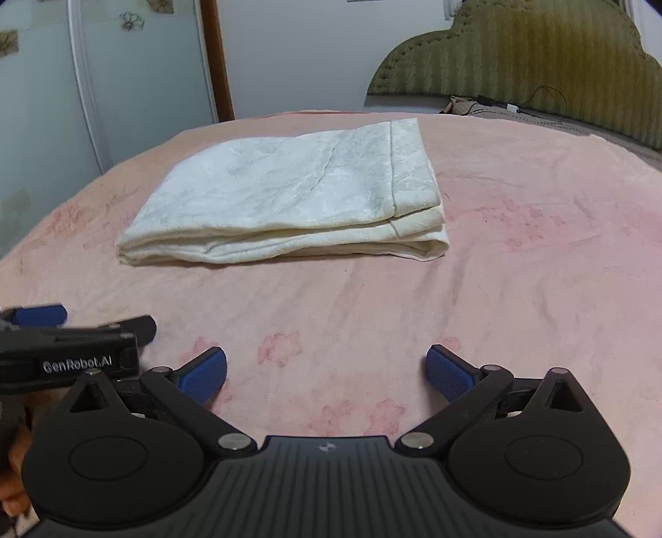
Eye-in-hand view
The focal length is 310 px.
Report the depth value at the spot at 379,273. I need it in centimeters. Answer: Looks like 20.6 cm.
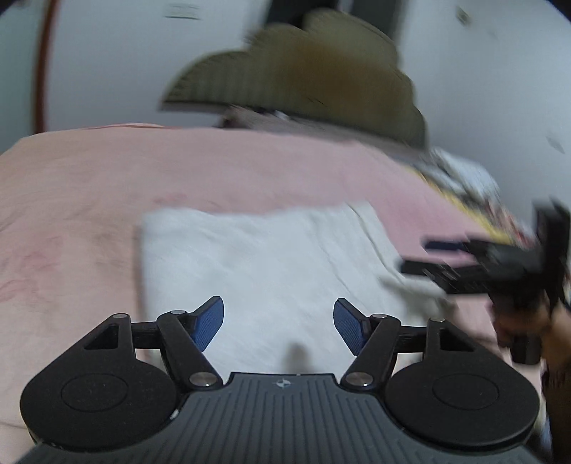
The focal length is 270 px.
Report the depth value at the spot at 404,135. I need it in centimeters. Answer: Looks like 216.7 cm.
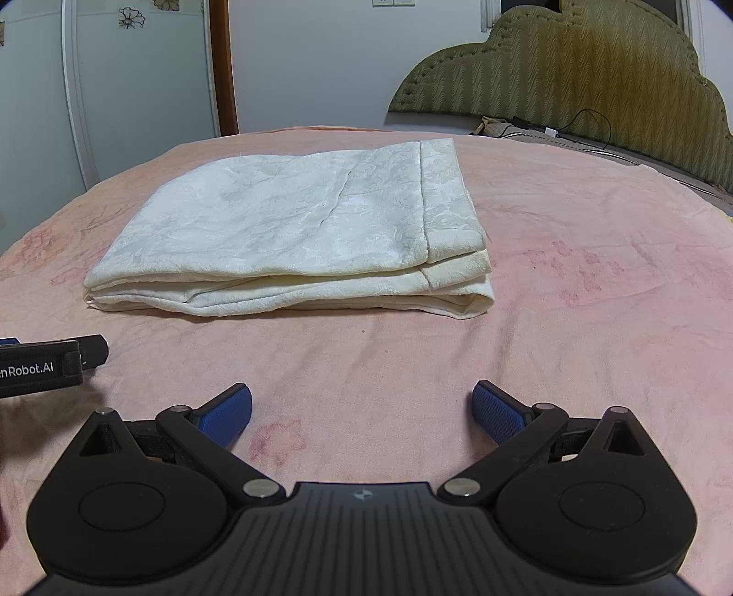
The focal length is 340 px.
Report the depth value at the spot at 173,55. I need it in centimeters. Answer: Looks like 95.9 cm.
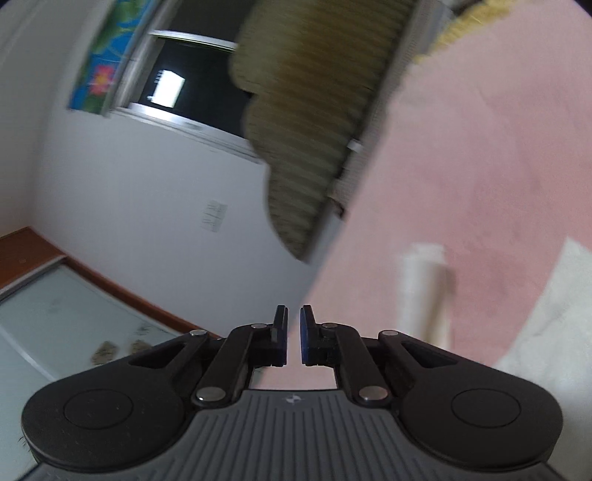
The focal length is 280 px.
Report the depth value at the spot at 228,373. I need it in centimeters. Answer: Looks like 6.7 cm.
